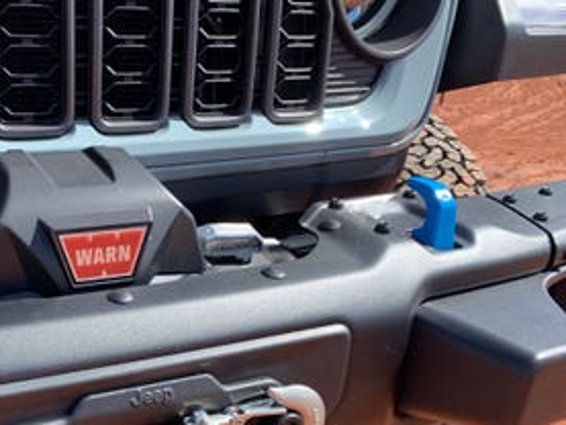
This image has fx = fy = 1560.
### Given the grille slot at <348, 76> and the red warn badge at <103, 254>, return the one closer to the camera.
The red warn badge is the nearer one.

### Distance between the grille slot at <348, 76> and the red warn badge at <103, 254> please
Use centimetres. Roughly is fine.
About 49cm.

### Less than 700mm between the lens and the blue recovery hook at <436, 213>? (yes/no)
no

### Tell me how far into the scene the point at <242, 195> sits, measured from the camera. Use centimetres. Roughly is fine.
The point at <242, 195> sits about 183cm away.

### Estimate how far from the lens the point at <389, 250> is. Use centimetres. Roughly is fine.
About 164cm.

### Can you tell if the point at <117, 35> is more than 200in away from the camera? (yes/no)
no

